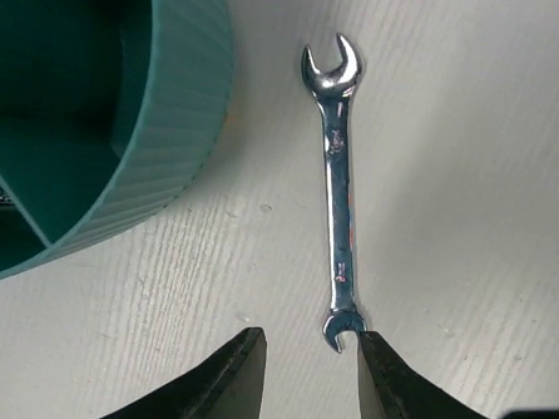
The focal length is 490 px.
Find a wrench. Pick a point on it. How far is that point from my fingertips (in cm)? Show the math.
Where the fingertips would meet: at (310, 337), depth ≈ 14.9 cm
Wrench: at (331, 88), depth ≈ 19.8 cm
Ahead = object depth − fingertip depth = 19.8 − 14.9 = 4.9 cm
Right of the fingertips ≈ 0.7 cm
Down from the fingertips ≈ -9.5 cm
Total distance = √(ahead² + right² + down²) = √(4.9² + 0.7² + (-9.5)²) = 10.7 cm
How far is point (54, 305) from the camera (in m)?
0.236
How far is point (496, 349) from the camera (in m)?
0.225
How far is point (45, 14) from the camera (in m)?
0.135
